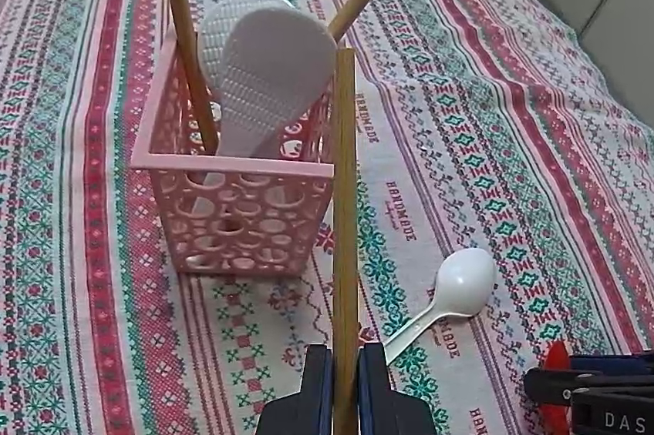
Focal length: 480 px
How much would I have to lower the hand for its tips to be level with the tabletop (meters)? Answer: The drop is 0.100 meters.
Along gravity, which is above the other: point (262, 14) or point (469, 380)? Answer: It's point (262, 14).
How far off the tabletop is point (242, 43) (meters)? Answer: It's 0.108 meters up.
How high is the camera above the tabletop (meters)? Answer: It's 0.228 meters up.
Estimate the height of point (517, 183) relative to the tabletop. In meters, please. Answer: It's 0.000 meters up.
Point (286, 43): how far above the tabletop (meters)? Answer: Its height is 0.112 meters.
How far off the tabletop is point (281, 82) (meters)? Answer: Its height is 0.095 meters.
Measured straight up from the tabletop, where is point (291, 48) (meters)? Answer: It's 0.111 meters up.
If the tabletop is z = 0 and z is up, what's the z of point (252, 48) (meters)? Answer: Its height is 0.107 meters.
